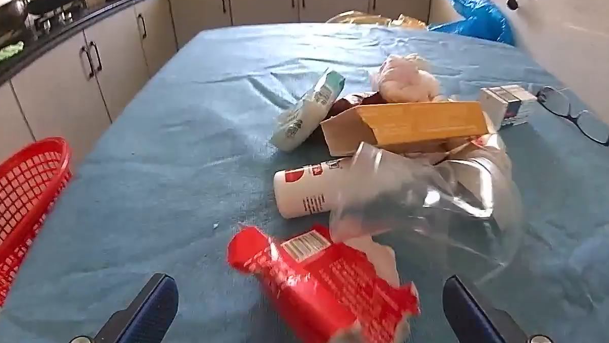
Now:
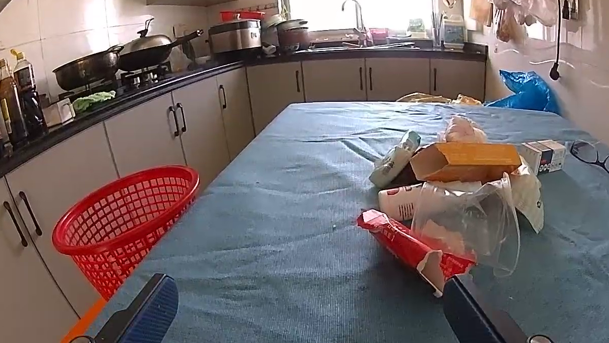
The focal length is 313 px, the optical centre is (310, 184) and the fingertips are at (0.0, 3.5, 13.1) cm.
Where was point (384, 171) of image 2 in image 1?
[290, 133]
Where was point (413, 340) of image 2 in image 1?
out of view
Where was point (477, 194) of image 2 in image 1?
[424, 177]
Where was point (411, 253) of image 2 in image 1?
[307, 330]
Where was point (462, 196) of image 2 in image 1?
[399, 181]
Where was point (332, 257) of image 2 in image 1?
[209, 282]
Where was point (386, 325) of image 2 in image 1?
out of view
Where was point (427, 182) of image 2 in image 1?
[346, 160]
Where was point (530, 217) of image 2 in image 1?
[497, 213]
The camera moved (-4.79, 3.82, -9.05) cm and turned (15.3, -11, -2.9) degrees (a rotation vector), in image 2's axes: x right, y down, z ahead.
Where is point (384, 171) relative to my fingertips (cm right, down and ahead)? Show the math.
In image 1: (290, 133)
Lens distortion: small
Corrected for the turn = (290, 133) rotated by (-15.3, 11, 2.9) degrees = (351, 218)
Shift in y = 218 - 171 = 47 px
Pixels from centre = 218 - 184 = 34 px
Depth = (focal length × move down - pixels from centre × move ahead) / shift = (313 × 3.82 - 34 × (-9.05)) / 47 = (1195.66 - (-307.7)) / 47 = 1503.36 / 47 = 32.0 cm
Right of the camera ≈ 7.8 cm
Down from the camera ≈ -1.4 cm
Offset = (right, down, depth) - fingertips = (7.8, -1.4, 32.0) - (0.0, 3.5, 13.1) = (7.8, -4.9, 18.9) cm
Is that point where the fingertips would close? no
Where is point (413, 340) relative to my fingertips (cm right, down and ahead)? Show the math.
In image 1: out of view, so can't triangulate
Depth ≈ 16.2 cm
Right of the camera ≈ 6.1 cm
Down from the camera ≈ 9.2 cm
Offset = (right, down, depth) - fingertips = (6.1, 9.2, 16.2) - (0.0, 3.5, 13.1) = (6.1, 5.7, 3.1) cm
Is that point where the fingertips would close? no
